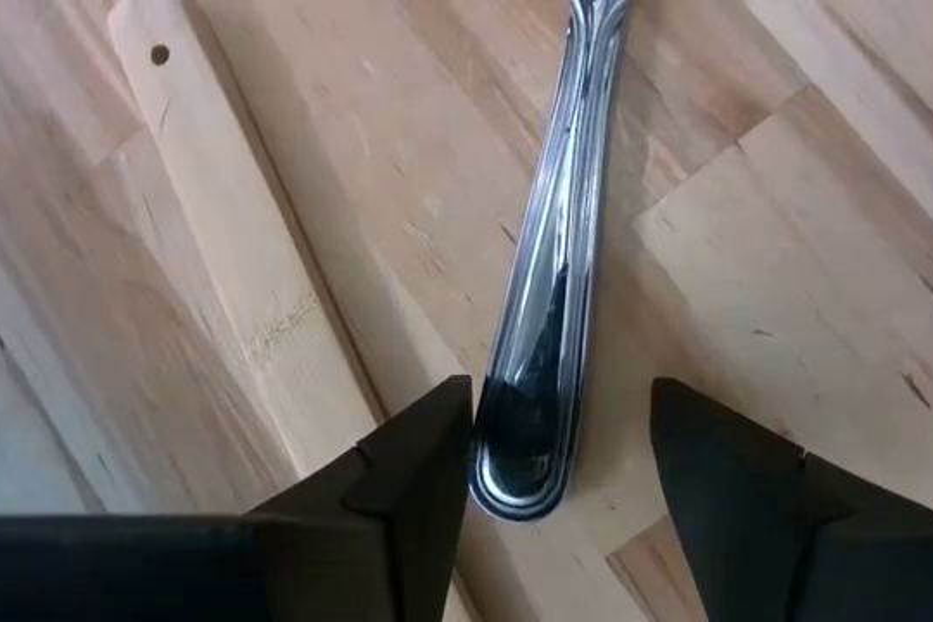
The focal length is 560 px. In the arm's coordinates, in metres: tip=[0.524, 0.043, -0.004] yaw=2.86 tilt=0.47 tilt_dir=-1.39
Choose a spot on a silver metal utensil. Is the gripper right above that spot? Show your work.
Silver metal utensil: pixel (550, 292)
Spot straight below the gripper: (570, 412)
Offset right in the image ≈ 0.001 m
Offset up in the image ≈ 0.021 m
Image right, in the arm's axes = (cos(yaw), sin(yaw)) = (cos(2.86), sin(2.86)) = (-0.961, 0.278)
Image up, in the arm's axes = (-sin(yaw), cos(yaw)) = (-0.278, -0.961)
Move = offset right * image right + offset up * image up = 0.001 * (-0.961, 0.278) + 0.021 * (-0.278, -0.961) = (-0.007, -0.020) m
New position = tip + move = (0.524, 0.043) + (-0.007, -0.020) = (0.517, 0.023) m
Distance to move = sqrt((-0.007)^2 + (-0.020)^2) = 0.021 m
Lined up (within 0.02 m)? 0.021 >= 0.02, so no
